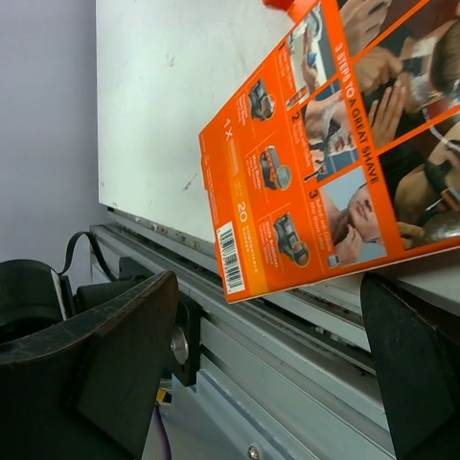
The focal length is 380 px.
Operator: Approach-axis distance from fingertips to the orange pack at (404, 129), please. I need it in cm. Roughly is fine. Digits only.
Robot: 1
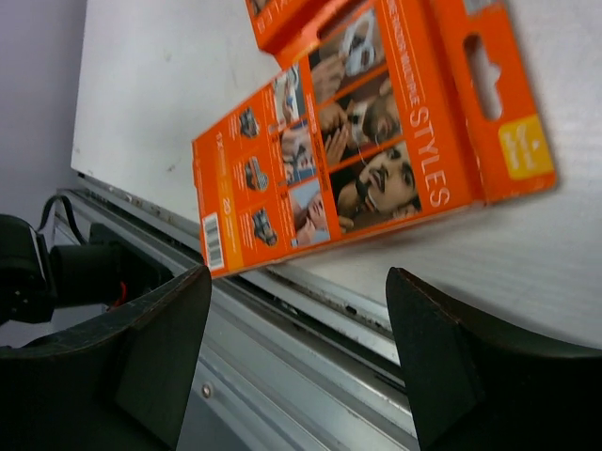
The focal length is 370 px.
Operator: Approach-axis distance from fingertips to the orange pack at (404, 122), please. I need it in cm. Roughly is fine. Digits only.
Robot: 4
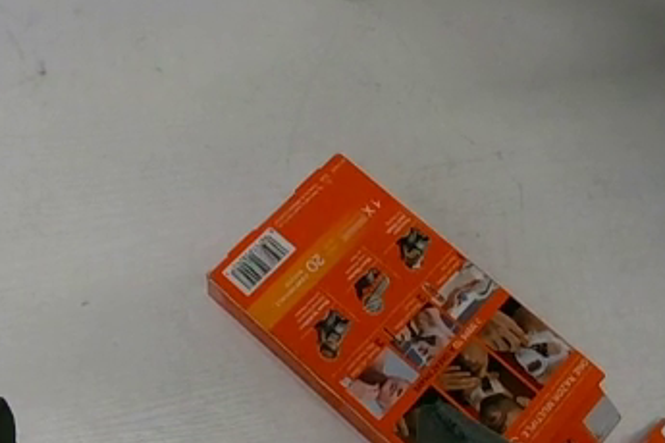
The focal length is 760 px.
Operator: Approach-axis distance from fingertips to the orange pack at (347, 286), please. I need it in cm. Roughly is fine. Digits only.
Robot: 17
